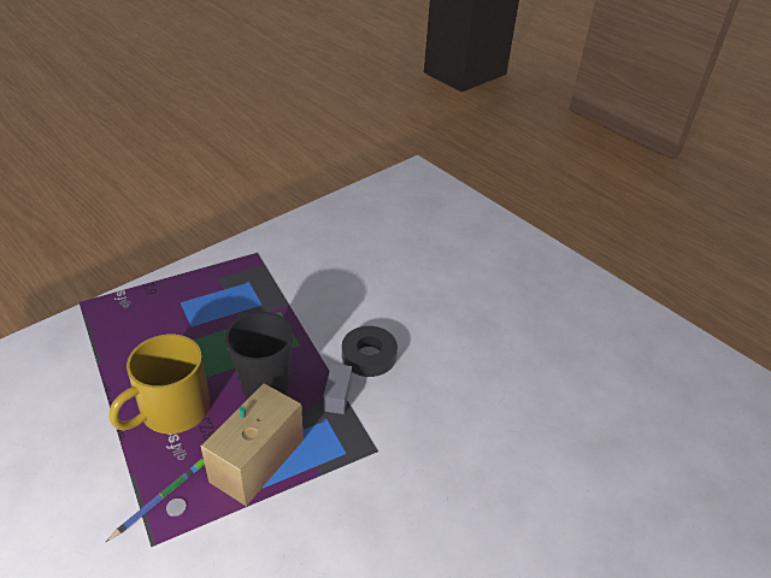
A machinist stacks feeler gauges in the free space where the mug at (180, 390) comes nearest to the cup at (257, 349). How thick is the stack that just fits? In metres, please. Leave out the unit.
0.029
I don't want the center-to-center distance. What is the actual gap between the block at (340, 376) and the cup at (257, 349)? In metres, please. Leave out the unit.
0.046
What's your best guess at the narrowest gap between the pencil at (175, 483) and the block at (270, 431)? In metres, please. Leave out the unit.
0.016
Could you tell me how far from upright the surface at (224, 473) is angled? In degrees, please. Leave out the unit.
0
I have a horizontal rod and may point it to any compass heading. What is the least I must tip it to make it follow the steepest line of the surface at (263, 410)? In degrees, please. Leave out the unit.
0
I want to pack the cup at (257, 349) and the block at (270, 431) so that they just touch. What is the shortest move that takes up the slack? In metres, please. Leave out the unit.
0.013
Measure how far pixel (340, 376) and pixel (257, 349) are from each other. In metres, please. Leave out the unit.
0.104
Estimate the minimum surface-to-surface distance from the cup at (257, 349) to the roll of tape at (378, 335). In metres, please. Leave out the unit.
0.073
